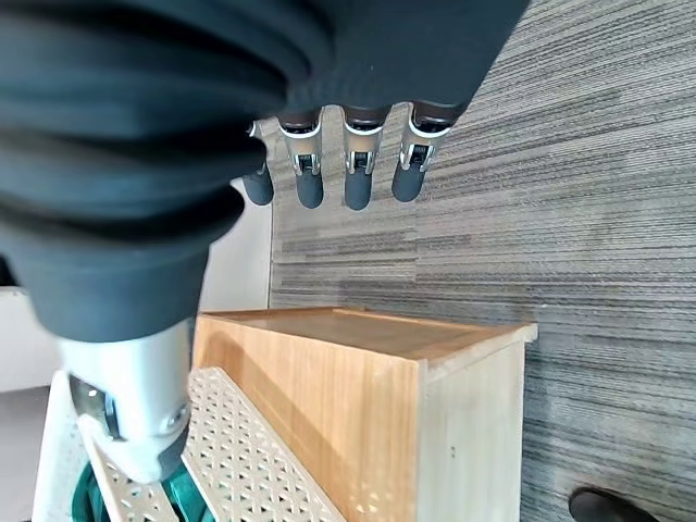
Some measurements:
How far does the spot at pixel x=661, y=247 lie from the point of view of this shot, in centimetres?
44.0 centimetres, roughly.
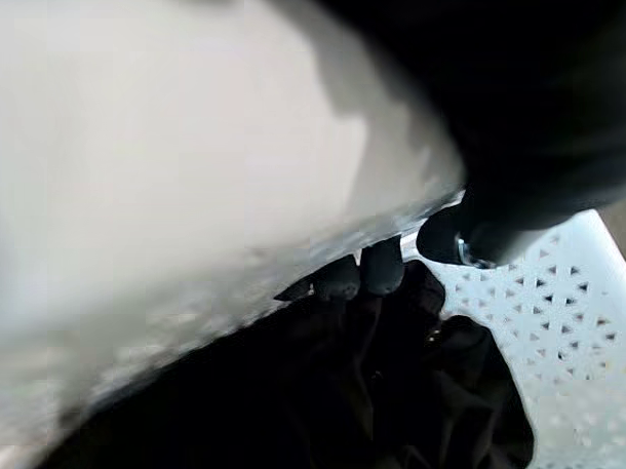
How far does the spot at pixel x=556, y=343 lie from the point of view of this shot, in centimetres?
19.6 centimetres, roughly.
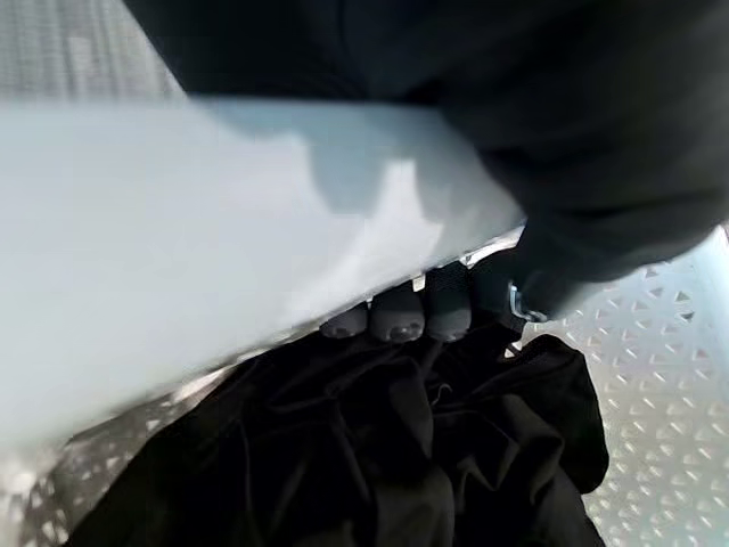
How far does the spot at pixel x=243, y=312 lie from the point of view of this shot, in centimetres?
6.0 centimetres, roughly.
